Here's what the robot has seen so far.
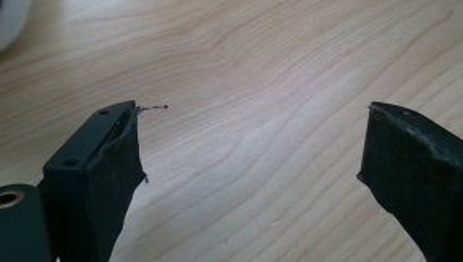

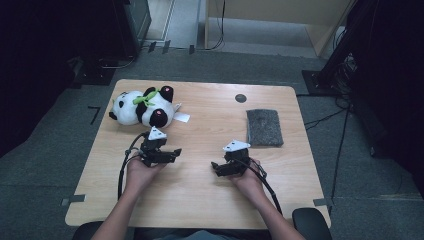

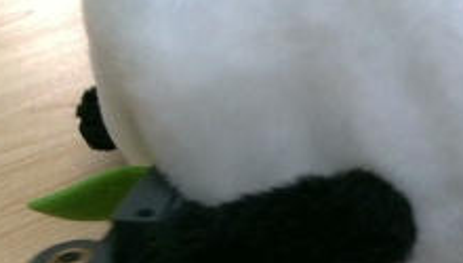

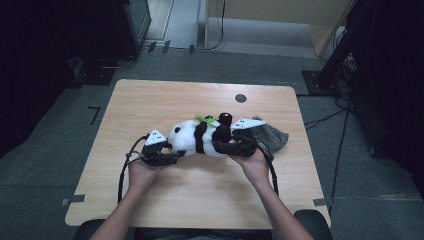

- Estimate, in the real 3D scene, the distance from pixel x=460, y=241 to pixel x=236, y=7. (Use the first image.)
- Around 152 mm
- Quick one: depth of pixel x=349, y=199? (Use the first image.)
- Around 148 mm
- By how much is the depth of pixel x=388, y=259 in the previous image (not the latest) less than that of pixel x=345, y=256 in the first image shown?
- 55 mm
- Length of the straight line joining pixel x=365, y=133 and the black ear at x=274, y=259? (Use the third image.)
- Around 29 mm
